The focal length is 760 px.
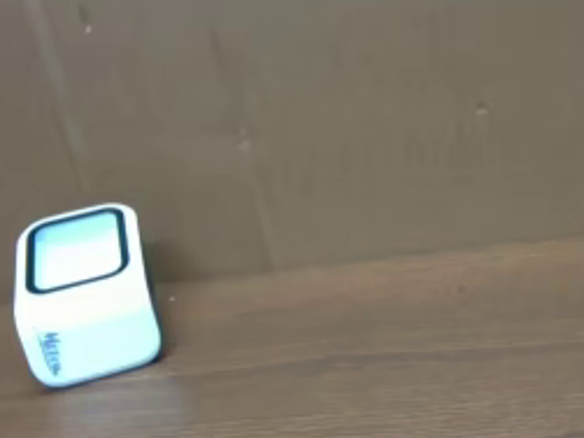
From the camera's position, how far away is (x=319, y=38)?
0.585 metres

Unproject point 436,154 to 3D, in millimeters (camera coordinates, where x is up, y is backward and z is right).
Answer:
(51, -598, 116)

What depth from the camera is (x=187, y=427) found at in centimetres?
46.4

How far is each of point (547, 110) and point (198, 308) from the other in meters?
0.318

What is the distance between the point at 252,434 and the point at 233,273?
254 millimetres

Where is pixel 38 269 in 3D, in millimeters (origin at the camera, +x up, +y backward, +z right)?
(-37, -566, -178)

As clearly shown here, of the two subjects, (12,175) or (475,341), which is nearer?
(475,341)

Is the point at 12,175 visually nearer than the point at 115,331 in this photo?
No

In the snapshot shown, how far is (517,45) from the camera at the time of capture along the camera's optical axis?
554mm

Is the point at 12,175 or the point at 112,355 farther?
the point at 12,175

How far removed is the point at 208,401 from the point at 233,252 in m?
0.207

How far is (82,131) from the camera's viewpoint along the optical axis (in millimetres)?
661

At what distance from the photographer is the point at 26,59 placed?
0.647m

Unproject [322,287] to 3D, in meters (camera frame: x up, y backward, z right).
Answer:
(-0.056, -0.613, 0.026)

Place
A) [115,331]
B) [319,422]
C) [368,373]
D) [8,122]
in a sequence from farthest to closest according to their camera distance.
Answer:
[8,122] → [115,331] → [368,373] → [319,422]

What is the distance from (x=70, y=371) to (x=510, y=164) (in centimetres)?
36.2

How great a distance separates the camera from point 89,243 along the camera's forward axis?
1.905 feet

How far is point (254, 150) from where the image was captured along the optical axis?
63.2 centimetres

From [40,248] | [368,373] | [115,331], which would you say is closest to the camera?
[368,373]

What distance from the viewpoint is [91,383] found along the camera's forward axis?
543mm

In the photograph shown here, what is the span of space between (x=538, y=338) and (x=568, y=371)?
0.141 ft

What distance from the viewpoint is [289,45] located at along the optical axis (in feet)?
1.945

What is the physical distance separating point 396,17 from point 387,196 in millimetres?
142
